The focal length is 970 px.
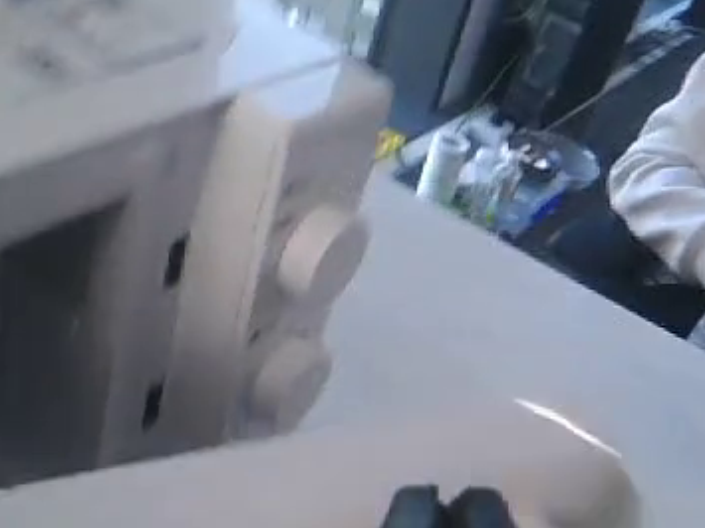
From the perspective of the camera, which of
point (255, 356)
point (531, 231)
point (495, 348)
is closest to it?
point (255, 356)

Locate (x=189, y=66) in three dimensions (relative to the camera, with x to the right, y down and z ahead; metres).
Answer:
(-0.051, -0.063, 0.320)

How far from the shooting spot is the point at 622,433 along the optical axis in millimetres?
667

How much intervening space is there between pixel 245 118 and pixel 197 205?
0.035m

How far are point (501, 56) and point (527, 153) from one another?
15.9 centimetres

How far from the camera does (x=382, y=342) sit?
28.25 inches

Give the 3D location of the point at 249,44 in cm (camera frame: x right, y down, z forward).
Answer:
(-3.5, -7.5, 34.4)

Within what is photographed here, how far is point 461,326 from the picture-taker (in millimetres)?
751

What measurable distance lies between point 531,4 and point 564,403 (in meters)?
0.662

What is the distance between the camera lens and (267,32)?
14.06 inches

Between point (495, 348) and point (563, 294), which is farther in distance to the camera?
point (563, 294)

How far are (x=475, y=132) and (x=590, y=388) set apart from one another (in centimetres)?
53.0

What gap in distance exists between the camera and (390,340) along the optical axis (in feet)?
2.359

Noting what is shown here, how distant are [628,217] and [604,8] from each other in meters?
0.336

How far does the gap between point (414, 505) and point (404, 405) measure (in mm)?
556

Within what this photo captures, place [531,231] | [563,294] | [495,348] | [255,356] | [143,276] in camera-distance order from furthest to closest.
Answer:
[531,231] > [563,294] > [495,348] > [255,356] > [143,276]

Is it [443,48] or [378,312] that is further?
[443,48]

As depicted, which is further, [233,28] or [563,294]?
[563,294]

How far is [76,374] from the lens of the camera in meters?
0.338

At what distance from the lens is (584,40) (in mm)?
1159

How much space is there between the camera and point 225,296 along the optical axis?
353mm

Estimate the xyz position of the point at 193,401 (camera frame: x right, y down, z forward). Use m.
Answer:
(-0.061, 0.053, 0.382)

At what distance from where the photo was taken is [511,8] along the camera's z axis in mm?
1187
